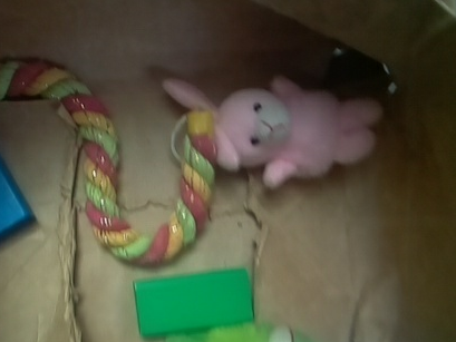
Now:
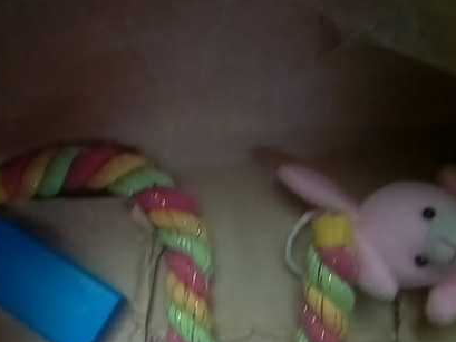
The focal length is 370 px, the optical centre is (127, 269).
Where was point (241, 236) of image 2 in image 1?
[141, 133]
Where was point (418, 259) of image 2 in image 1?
[252, 139]
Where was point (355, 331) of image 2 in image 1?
[219, 201]
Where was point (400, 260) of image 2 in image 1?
[242, 142]
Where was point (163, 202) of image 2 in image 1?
[82, 105]
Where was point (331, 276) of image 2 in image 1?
[198, 156]
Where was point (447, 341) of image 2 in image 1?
[284, 207]
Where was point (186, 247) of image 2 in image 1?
[98, 138]
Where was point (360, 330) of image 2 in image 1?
[223, 200]
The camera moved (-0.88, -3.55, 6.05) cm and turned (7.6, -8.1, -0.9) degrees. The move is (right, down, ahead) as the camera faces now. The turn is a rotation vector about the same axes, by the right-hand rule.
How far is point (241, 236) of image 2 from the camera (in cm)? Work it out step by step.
In image 1: (141, 133)
Lens distortion: small
Corrected for the turn = (141, 133) rotated by (-7.6, 8.1, 0.9) degrees = (194, 185)
Shift in y = 185 − 236 = -51 px
Pixels from centre = 185 − 269 = -84 px
Depth = (focal length × move down − pixels from centre × move ahead) / shift = (370 × (-3.55) − (-84) × 6.05) / (-51) = (-1313.5 − (-508.2)) / (-51) = -805.3 / (-51) = 15.8 cm
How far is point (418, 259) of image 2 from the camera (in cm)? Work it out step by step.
In image 1: (252, 139)
Lens distortion: too large to triangulate
Depth ≈ 11.4 cm
